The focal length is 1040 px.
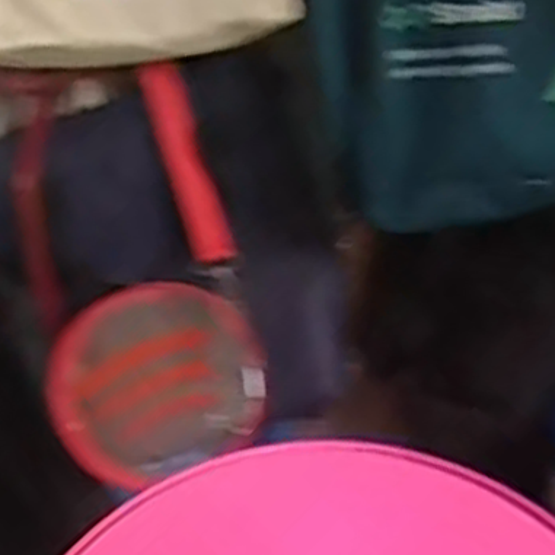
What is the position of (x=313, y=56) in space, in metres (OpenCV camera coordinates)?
(0.035, -0.214, 1.008)

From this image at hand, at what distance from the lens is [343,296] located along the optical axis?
1159mm

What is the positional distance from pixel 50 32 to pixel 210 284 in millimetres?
314

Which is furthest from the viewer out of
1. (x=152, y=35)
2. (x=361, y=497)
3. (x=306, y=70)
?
(x=306, y=70)

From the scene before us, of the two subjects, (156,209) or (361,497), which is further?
(156,209)

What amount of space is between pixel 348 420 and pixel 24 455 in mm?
364

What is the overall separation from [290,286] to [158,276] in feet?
0.50

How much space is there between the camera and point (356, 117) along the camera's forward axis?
1.03 metres

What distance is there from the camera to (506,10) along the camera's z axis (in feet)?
3.17

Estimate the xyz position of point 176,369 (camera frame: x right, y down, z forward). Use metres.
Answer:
(-0.103, 0.094, 1.076)

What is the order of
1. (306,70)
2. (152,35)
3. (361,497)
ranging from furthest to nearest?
(306,70), (152,35), (361,497)

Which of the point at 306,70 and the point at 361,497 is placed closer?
the point at 361,497

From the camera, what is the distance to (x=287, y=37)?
3.320ft

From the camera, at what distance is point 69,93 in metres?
1.05

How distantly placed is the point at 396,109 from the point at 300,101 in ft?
0.33

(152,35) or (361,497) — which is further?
(152,35)

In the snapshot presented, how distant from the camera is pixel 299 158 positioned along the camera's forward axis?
1.09 metres

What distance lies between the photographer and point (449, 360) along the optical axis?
3.935 ft

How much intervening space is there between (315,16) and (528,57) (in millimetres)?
205

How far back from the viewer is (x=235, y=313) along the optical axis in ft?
3.53

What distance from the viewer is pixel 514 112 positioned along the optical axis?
101.4cm

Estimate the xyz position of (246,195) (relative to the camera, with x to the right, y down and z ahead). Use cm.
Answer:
(-3.2, -8.8, 112.0)

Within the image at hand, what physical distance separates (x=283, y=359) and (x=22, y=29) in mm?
476
